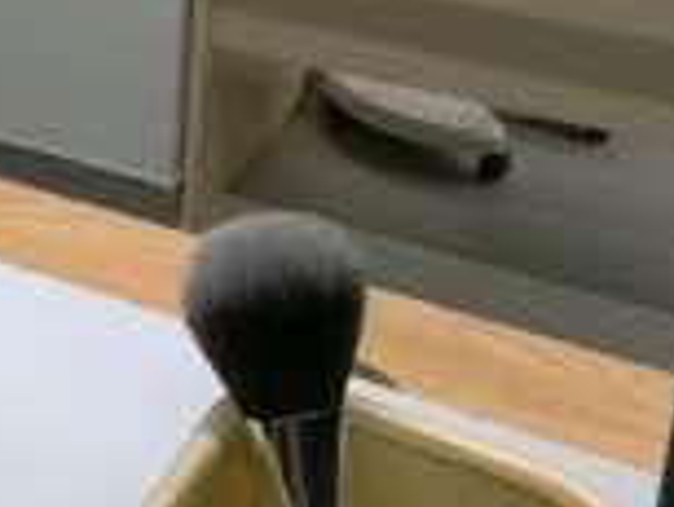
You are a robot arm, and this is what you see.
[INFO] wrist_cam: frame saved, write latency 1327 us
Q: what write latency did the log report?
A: The log reported a write latency of 1327 us.
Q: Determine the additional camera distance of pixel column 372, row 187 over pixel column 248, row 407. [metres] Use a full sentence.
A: The distance from the camera to pixel column 372, row 187 exceeds that to pixel column 248, row 407 by 1.628 meters.
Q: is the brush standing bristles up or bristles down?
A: bristles up
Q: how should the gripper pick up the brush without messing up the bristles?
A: Grip it by the handle or the shiny collar and lift straight up, keeping the jaws off the bristles.
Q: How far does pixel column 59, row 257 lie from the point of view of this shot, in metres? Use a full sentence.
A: Seen from the camera, pixel column 59, row 257 lies at a depth of 0.449 meters.
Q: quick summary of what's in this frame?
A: A fluffy dark brush with grey tips stands in a yellowish container on a white surface with a wood-look edge, with a grey floor and a pale footrest-like object behind.
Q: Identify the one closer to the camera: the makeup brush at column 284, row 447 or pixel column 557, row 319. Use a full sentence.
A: Checking the makeup brush at column 284, row 447 against pixel column 557, row 319, the one with less depth is the makeup brush at column 284, row 447.
